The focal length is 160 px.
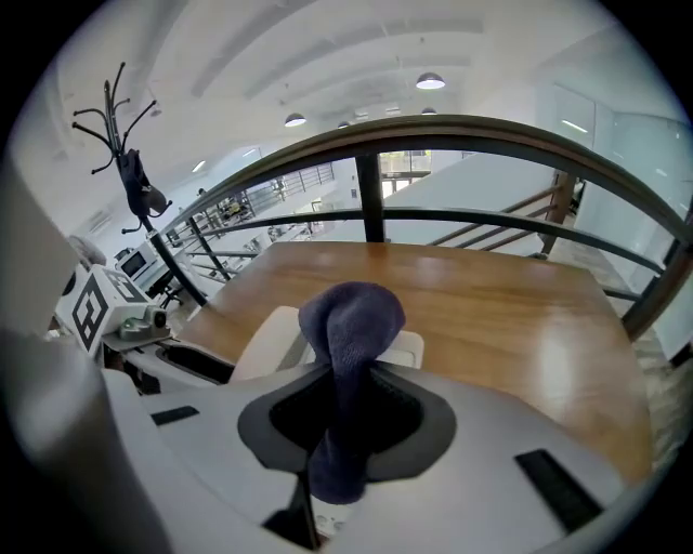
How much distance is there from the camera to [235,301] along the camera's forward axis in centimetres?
35.6

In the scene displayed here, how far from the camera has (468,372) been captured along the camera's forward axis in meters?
0.161

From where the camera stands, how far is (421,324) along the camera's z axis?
231 mm

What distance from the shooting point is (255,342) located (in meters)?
0.144

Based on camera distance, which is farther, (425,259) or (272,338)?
(425,259)

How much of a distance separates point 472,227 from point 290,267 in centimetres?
205.9

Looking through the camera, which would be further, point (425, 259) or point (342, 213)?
point (342, 213)

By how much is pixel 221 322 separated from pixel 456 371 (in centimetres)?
44.2

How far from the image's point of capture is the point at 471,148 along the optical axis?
25.3cm

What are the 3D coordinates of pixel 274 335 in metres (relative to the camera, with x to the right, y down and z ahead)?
(-0.072, 0.053, 0.149)

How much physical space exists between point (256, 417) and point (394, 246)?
0.412 meters

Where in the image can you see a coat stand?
(131, 162)

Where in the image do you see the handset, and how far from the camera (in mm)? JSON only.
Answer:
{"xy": [267, 338], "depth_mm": 147}

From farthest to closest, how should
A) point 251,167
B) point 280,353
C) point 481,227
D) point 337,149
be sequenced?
point 481,227 → point 251,167 → point 337,149 → point 280,353

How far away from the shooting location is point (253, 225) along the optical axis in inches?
28.39

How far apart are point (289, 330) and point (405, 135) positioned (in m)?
0.444

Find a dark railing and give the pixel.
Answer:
(433,136)

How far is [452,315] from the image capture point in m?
0.229

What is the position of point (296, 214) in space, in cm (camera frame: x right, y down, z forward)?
(-20.0, -25.9, 59.1)

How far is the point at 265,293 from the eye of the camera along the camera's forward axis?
13.95 inches

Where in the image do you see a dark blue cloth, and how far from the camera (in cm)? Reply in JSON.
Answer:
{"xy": [349, 324], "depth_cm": 10.2}
